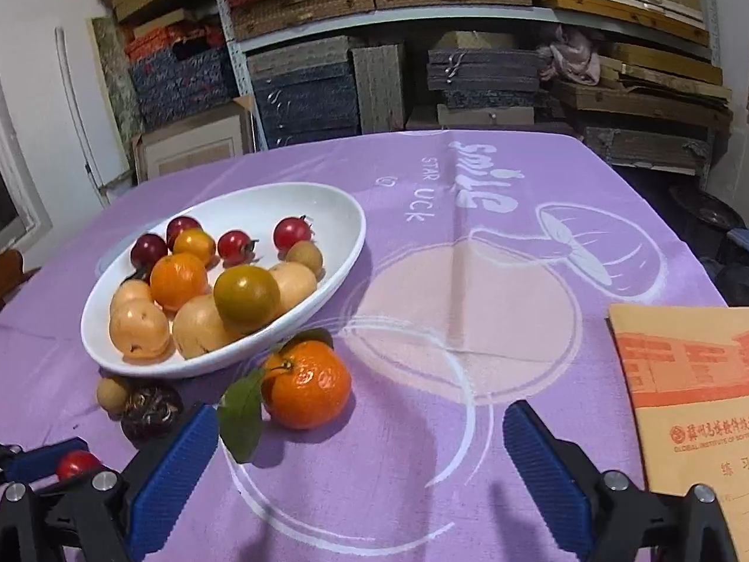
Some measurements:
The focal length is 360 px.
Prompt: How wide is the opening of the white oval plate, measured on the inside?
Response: 24.3 cm

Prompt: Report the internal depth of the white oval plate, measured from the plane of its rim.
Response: 2.9 cm

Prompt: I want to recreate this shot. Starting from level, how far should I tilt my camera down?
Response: 36 deg

